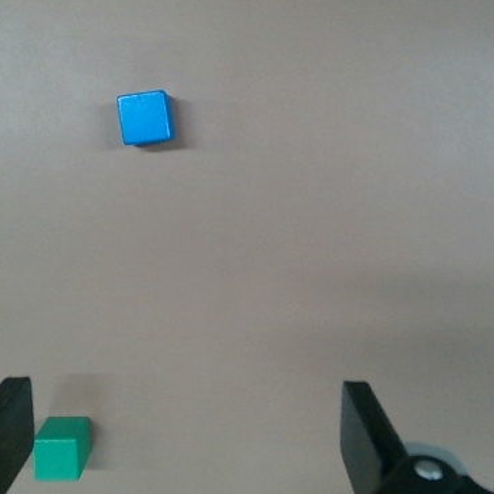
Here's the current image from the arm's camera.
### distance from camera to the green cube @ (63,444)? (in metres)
I'd say 0.564 metres.

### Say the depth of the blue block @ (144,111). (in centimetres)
53.3 centimetres.

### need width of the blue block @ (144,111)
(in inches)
2.1 inches, roughly.

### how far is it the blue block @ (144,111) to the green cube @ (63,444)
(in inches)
~14.4 inches

